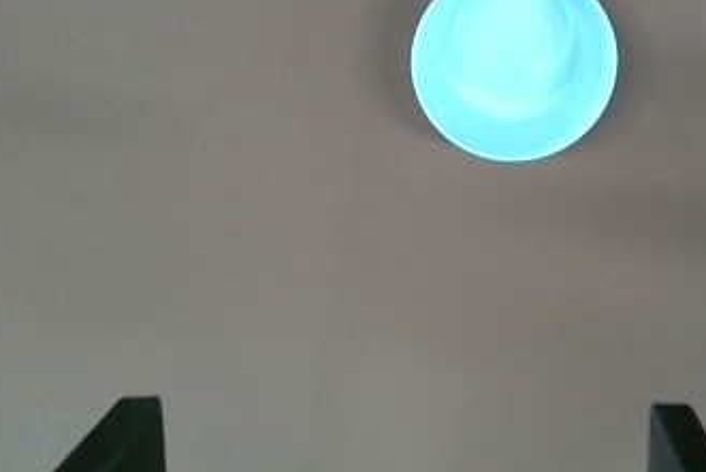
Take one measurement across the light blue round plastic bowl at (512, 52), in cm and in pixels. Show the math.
Real size: about 12.1 cm
Edges: (412, 61), (617, 61)
Size in pixels = 617 - 412 = 205 px
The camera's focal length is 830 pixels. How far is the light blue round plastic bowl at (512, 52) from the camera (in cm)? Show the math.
Depth = focal length * real size / size in pixels = 830 * 12.1 / 205 = 49.0 cm
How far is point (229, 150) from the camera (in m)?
0.546
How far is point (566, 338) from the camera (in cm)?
58.7
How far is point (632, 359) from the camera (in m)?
0.592
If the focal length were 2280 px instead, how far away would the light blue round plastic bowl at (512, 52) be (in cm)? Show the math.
Depth = focal length * real size / size in pixels = 2280 * 12.1 / 205 = 134.6 cm
